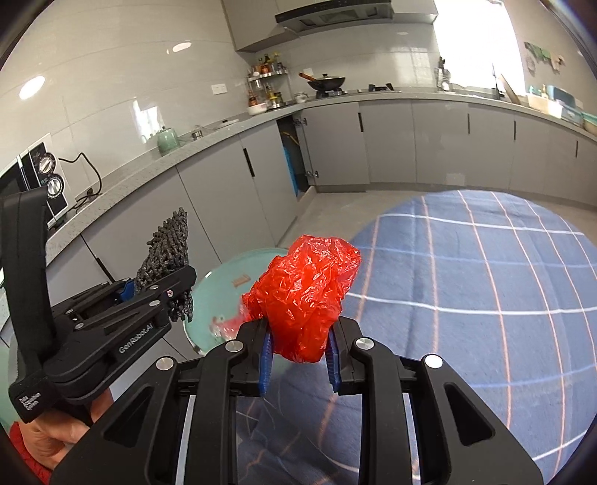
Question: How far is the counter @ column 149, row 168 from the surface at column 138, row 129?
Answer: approx. 73.8 cm

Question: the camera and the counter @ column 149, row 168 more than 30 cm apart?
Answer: yep

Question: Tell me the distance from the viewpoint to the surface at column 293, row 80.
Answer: approx. 183.2 cm

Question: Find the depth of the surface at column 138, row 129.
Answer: approx. 95.5 cm

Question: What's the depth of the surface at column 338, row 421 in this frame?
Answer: approx. 15.1 cm

